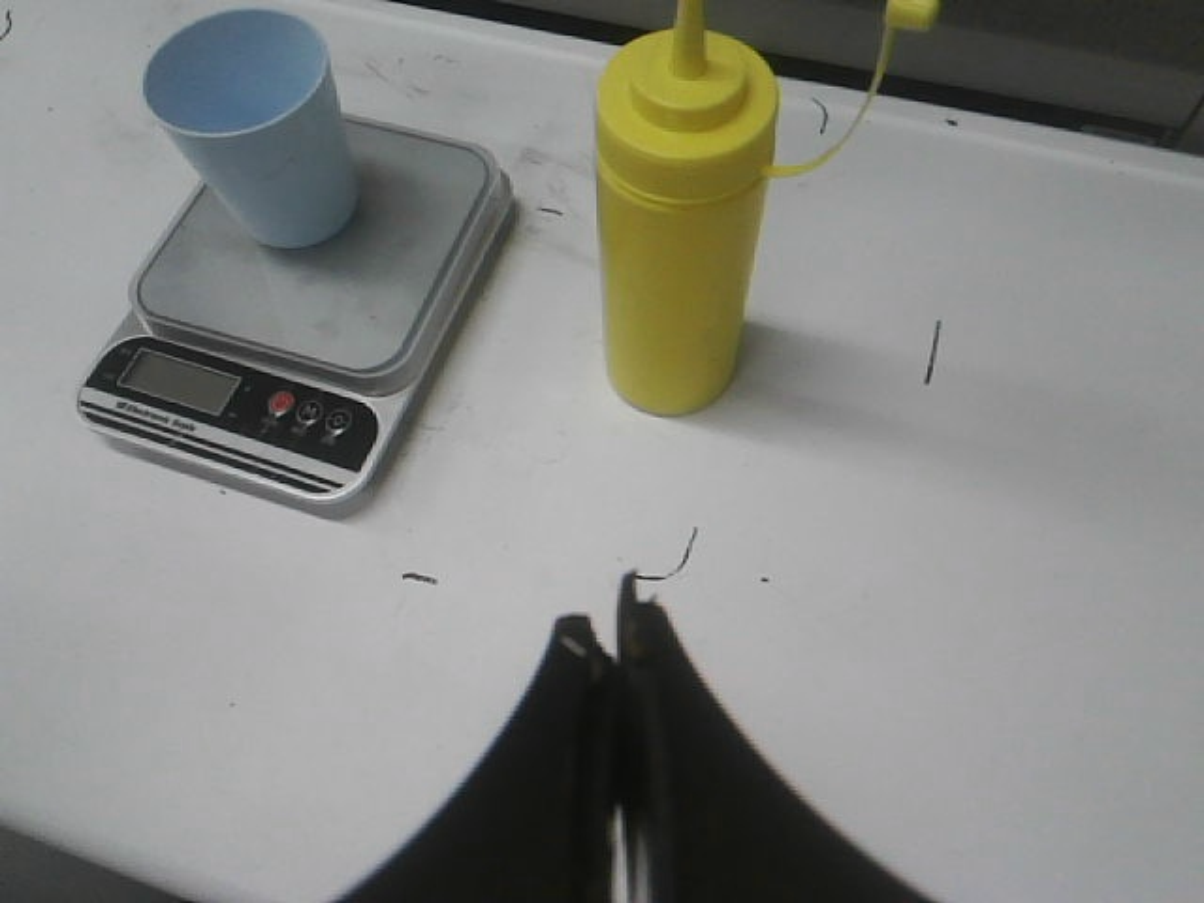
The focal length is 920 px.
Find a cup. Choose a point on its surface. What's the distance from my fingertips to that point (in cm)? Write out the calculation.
Where the fingertips would meet: pixel (620, 683), depth ≈ 11.7 cm
Cup: pixel (239, 85), depth ≈ 41.3 cm
Ahead = object depth - fingertip depth = 41.3 - 11.7 = 29.6 cm
Right of the fingertips ≈ -16.0 cm
Down from the fingertips ≈ -18.4 cm
Straight-line distance = √(ahead² + right² + down²) = √(29.6² + (-16.0)² + (-18.4)²) = 38.3 cm
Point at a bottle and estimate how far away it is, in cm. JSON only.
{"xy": [687, 95], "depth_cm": 28.8}
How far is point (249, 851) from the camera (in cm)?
34.9
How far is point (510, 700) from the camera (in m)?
0.374
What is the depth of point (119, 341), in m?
0.438
